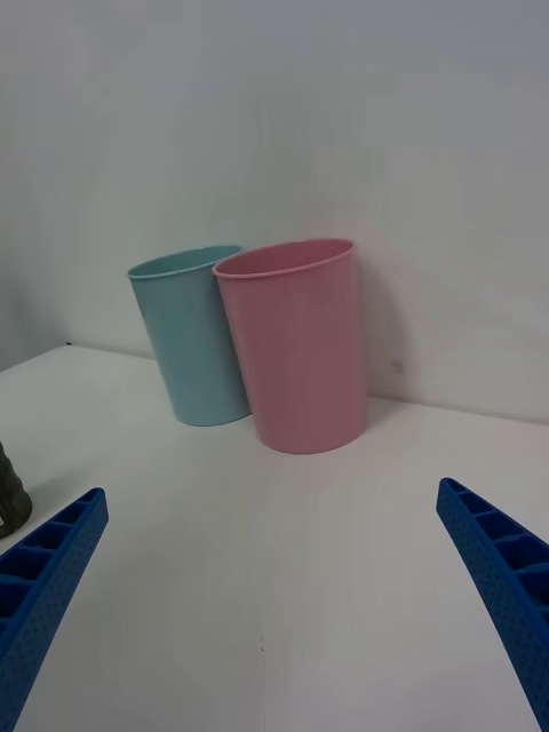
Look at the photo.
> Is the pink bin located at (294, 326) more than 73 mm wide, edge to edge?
yes
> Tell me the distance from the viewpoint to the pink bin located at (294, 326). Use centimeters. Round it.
I'd say 46 cm.
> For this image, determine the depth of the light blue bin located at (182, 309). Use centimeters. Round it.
The camera is 55 cm from the light blue bin located at (182, 309).
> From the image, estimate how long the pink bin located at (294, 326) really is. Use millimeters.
Roughly 263 mm.
